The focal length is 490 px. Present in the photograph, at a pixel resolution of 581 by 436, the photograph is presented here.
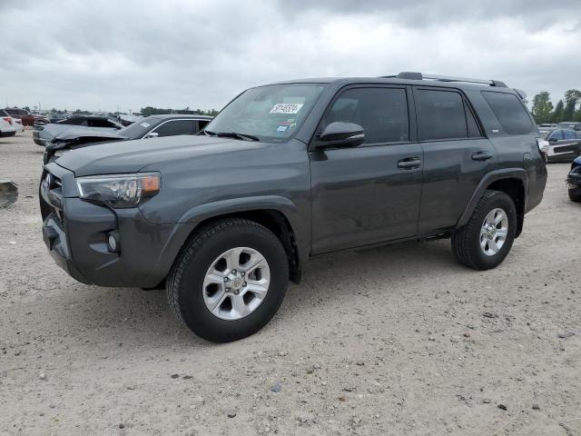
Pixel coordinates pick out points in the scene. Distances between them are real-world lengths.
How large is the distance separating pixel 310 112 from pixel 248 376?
1999 millimetres

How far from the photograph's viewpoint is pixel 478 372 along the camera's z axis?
316 centimetres

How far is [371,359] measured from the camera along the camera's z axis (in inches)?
130

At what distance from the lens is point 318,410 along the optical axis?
108 inches

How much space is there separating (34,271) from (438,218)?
3.95m

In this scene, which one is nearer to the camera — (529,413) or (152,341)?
(529,413)

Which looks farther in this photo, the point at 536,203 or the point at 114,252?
the point at 536,203

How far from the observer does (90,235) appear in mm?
3000

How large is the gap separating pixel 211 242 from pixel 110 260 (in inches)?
25.0

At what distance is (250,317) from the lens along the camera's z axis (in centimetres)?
352

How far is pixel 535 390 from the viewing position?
2.96m

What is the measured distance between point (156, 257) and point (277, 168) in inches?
41.5

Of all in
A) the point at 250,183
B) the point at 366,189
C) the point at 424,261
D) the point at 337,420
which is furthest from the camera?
the point at 424,261

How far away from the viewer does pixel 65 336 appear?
3582 mm

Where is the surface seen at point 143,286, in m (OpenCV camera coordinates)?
(-0.96, 0.45, 3.24)

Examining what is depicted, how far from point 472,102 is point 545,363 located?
8.93 ft

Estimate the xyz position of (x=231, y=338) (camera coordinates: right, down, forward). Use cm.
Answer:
(-42, 84, 346)

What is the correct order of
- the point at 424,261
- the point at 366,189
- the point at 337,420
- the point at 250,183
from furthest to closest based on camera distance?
the point at 424,261
the point at 366,189
the point at 250,183
the point at 337,420

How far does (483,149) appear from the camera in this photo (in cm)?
487

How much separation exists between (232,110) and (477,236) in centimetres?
275

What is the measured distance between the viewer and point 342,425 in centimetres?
260

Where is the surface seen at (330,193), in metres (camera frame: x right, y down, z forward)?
(0.31, -0.19, 3.78)
